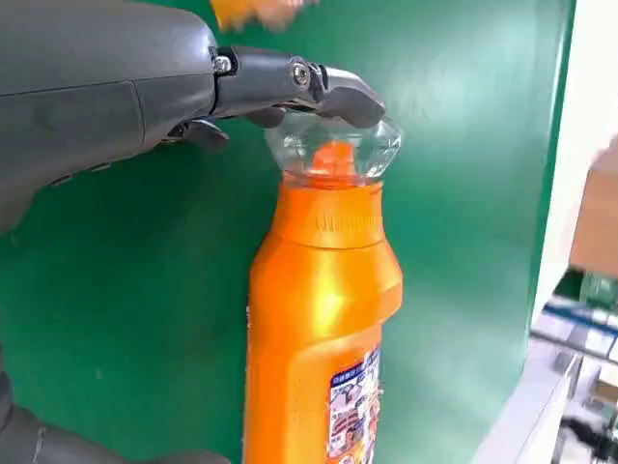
Query: Assess if the point at x=236, y=389 is at a larger distance from the camera than the point at x=247, y=152. Answer yes or no.
Result: Yes.
Query: please estimate depth for the point at x=390, y=220
Result: The depth is 32.9 centimeters.
Query: The point at x=243, y=275 is how far from the camera?
Result: Depth: 22.6 centimeters.
Query: Could you tell me how far apart the point at x=37, y=401 and the point at x=243, y=275 really are?
Result: That's roughly 11.0 centimeters.
